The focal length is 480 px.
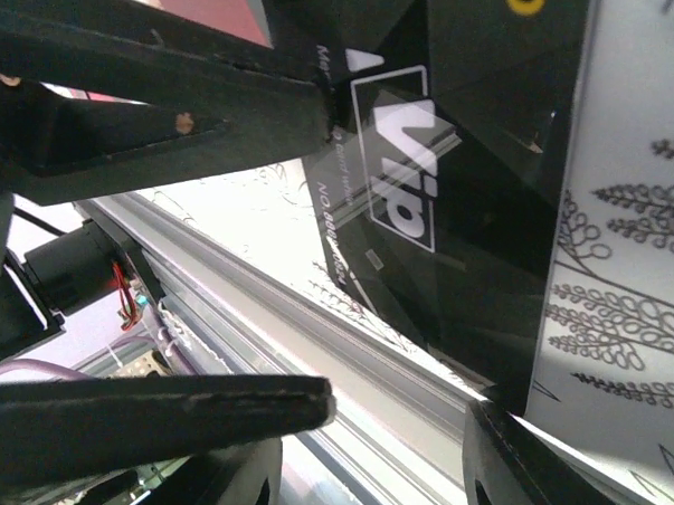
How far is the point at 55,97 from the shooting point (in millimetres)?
100

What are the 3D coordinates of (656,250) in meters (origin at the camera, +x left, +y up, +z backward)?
(-0.032, 0.000, -0.046)

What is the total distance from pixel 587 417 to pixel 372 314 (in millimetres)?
50

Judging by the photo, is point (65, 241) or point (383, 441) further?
point (65, 241)

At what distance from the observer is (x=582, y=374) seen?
6.4 cm

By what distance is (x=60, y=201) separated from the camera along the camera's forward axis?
0.104m

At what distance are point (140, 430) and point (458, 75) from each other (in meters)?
0.051

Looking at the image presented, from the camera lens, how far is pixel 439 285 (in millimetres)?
80

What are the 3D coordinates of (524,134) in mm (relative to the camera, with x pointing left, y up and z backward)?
(-21, 13, -52)

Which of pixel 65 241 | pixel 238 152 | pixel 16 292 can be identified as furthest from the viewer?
pixel 65 241

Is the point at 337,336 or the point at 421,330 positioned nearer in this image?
the point at 421,330

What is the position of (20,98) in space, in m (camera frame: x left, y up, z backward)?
(0.058, 0.028, -0.091)

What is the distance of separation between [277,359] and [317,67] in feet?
0.469

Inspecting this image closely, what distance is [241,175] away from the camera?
0.419 ft

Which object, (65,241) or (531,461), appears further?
(65,241)

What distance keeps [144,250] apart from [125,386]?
29.8 cm

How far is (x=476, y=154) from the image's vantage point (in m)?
0.059

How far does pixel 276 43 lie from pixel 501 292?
5.5cm

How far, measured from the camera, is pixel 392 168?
7.4 cm

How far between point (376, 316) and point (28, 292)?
37.1 centimetres

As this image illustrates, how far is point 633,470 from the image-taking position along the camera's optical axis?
2.57 inches

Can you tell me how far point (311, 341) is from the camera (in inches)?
6.82

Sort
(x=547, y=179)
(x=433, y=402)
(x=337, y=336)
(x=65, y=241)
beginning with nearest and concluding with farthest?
(x=547, y=179), (x=433, y=402), (x=337, y=336), (x=65, y=241)
